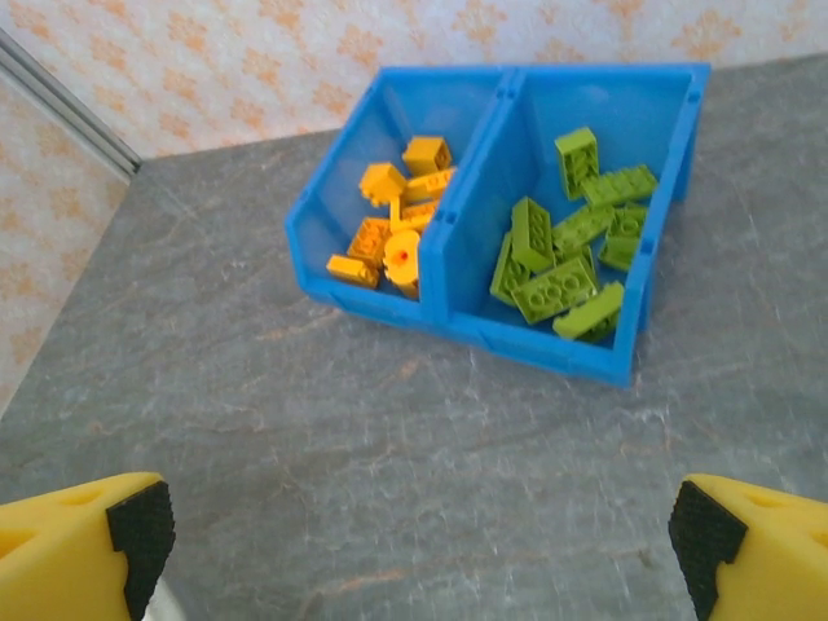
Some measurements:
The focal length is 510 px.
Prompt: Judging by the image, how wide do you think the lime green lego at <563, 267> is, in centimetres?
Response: Probably around 3.4 cm.

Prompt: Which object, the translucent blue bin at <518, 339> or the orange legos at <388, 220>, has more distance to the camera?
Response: The orange legos is farther.

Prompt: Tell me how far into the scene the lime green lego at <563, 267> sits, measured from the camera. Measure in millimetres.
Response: About 412 mm from the camera.

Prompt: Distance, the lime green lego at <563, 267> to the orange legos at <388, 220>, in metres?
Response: 0.190 m

